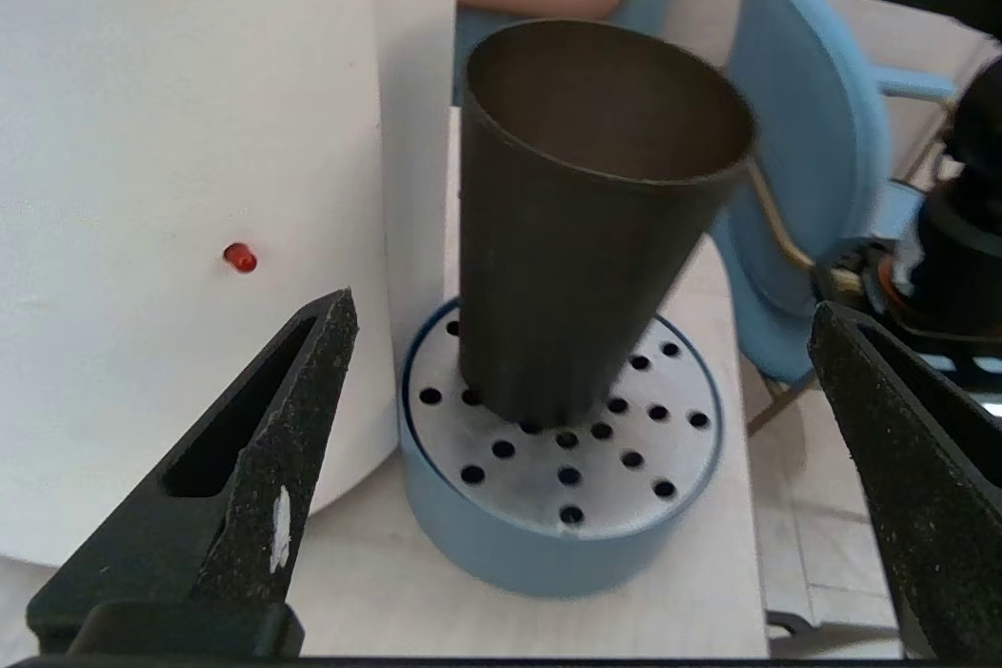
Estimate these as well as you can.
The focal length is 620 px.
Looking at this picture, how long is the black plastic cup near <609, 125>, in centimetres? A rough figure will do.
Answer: ~12cm
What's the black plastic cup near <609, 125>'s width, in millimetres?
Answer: ~70mm
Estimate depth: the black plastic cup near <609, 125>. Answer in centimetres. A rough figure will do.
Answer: ~21cm
